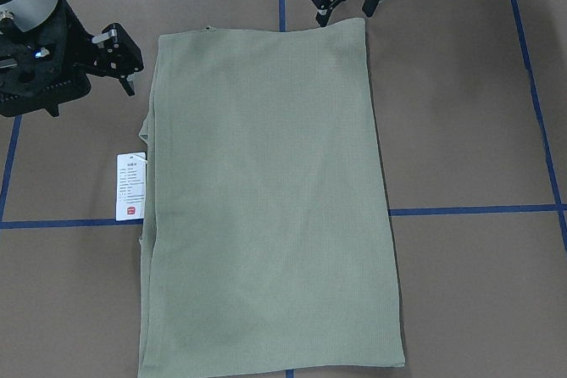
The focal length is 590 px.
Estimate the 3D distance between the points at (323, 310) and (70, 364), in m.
0.33
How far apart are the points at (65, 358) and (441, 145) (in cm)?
59.2
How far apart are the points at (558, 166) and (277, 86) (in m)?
0.45
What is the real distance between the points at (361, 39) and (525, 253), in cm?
40.7
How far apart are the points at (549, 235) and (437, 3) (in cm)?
42.6
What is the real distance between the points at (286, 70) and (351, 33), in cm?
12.1
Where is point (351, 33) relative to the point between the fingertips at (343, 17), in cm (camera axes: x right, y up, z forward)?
1.3, -2.4, 0.9
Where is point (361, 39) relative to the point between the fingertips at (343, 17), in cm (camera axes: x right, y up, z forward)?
2.9, -3.4, 0.5
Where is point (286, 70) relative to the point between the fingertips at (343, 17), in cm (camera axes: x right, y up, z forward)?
-9.0, -8.6, -0.8
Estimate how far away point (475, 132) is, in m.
0.90
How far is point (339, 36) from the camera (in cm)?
94.1
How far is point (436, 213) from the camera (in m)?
0.84
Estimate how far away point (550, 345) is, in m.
0.77
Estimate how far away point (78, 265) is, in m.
0.79
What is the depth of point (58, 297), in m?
0.78
